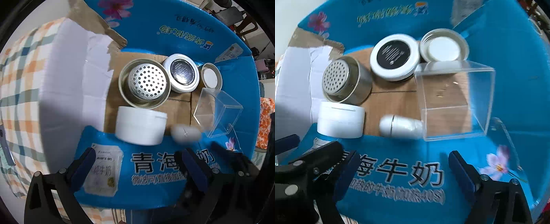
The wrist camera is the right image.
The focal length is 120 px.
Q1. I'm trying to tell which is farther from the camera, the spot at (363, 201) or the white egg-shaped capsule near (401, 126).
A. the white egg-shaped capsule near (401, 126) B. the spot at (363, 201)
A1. A

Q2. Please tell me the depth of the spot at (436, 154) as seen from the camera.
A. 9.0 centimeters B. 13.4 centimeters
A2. B

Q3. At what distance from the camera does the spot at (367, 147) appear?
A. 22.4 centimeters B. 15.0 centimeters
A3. B

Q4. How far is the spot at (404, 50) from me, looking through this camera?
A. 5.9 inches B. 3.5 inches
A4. A

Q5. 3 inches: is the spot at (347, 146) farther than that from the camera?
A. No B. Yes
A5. B

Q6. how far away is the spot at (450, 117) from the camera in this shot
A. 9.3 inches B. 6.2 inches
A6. B

